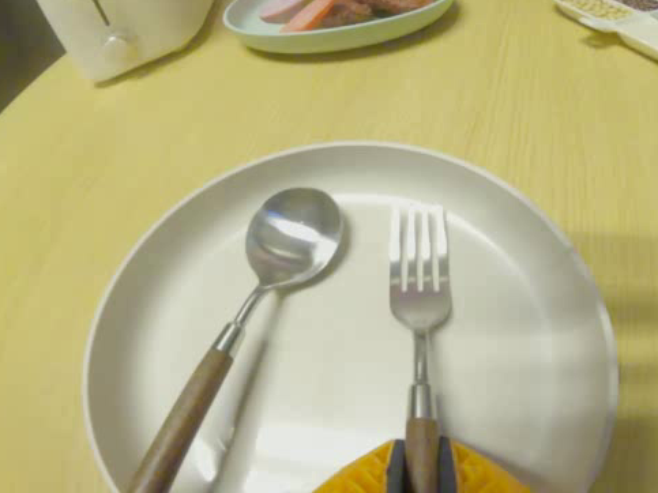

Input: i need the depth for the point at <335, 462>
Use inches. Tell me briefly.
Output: Somewhere near 6.3 inches.
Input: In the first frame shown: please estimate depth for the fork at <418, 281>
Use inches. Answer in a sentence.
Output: It's roughly 7.3 inches from the lens.
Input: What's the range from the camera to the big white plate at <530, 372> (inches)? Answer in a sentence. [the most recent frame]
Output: The camera is 6.2 inches from the big white plate at <530, 372>.
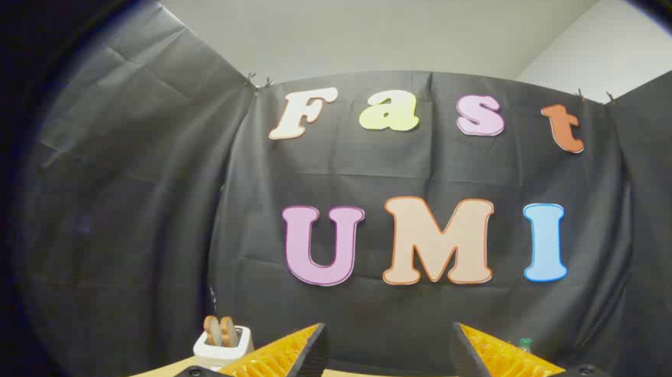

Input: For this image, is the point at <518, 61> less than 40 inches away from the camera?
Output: No
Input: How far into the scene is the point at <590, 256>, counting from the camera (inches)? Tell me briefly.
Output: Maybe 19.6 inches.
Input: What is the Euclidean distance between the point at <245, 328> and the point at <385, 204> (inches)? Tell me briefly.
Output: ~24.5 inches
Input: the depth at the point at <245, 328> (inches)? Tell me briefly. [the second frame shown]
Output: Looks like 22.2 inches.
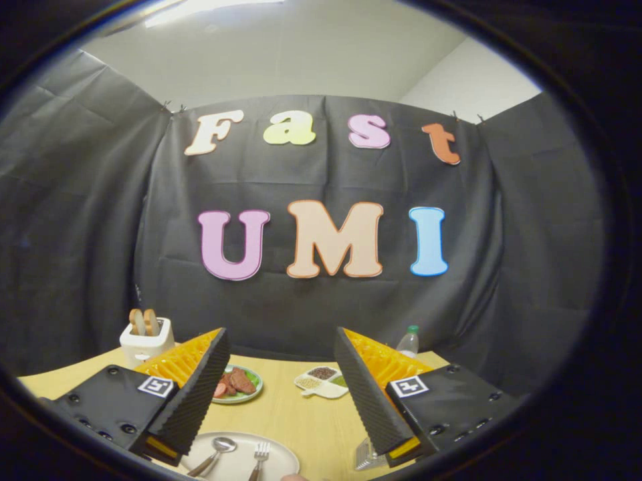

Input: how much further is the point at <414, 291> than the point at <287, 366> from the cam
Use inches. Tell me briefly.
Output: Close to 7.1 inches.
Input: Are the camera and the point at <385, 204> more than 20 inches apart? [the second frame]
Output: Yes
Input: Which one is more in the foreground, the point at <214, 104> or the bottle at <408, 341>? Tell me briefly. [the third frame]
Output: Closer: the bottle at <408, 341>
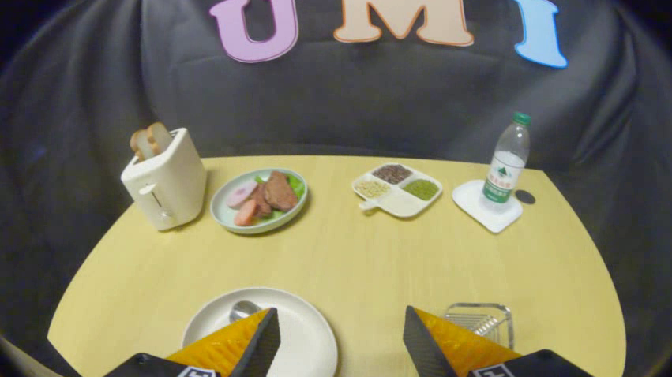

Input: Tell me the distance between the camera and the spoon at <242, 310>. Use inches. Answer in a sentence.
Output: The spoon at <242, 310> sits about 11.8 inches away.
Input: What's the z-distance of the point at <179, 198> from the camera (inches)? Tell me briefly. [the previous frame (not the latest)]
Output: Looks like 32.0 inches.
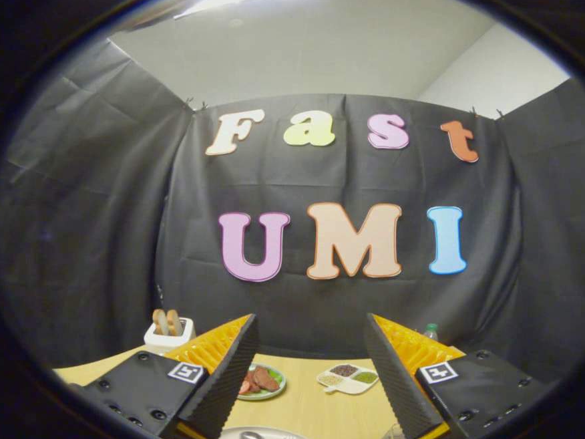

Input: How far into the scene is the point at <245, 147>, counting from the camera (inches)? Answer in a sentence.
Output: It's roughly 39.2 inches from the lens.
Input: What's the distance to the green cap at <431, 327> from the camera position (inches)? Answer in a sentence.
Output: It's roughly 16.5 inches from the lens.
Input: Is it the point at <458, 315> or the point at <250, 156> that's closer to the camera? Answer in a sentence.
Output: That would be the point at <458, 315>.
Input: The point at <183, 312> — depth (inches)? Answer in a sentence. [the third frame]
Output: It's roughly 29.4 inches from the lens.
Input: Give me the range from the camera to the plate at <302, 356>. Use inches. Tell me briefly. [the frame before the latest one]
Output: Approximately 9.8 inches.
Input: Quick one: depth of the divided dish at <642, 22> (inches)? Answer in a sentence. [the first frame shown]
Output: The depth is 11.2 inches.
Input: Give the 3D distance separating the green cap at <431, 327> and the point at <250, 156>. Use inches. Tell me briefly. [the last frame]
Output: Estimated: 40.3 inches.
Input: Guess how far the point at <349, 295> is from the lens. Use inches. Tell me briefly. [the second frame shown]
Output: About 29.4 inches from the camera.
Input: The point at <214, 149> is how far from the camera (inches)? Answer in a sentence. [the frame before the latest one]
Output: It's 34.0 inches away.
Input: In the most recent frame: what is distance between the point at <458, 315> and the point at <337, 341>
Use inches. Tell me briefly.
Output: ~20.1 inches
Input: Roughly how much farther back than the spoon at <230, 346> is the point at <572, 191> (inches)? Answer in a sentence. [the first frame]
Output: I'd say 1.5 inches.
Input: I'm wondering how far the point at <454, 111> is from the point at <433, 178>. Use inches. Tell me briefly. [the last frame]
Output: Best guess: 23.7 inches.
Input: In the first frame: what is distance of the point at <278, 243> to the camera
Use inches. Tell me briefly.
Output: About 8.1 inches from the camera.
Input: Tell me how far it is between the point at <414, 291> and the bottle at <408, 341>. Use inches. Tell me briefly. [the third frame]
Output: 13.1 inches or so.
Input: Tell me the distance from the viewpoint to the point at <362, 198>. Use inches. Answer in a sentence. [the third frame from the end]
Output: It's 33.0 inches away.
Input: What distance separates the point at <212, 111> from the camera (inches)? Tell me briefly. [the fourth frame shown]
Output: Somewhere near 30.1 inches.
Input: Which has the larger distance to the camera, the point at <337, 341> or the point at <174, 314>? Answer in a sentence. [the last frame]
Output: The point at <337, 341> is further.
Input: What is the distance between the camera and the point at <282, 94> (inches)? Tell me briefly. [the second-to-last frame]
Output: Looks like 27.4 inches.
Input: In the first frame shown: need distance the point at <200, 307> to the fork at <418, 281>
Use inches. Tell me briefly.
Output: Approximately 4.1 inches.
